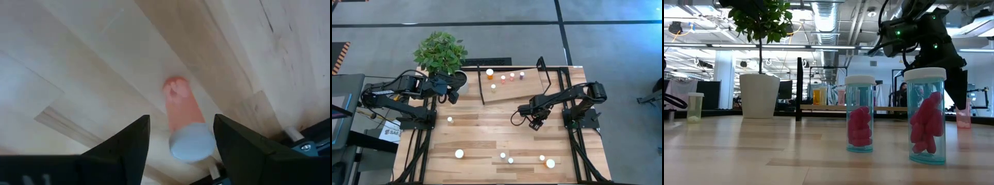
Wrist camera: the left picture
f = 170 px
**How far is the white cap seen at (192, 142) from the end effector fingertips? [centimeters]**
2.0 cm.

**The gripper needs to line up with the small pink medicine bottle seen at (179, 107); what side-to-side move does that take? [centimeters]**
Left by 0.2 cm.

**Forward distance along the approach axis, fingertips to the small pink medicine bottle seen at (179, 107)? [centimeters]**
0.7 cm.

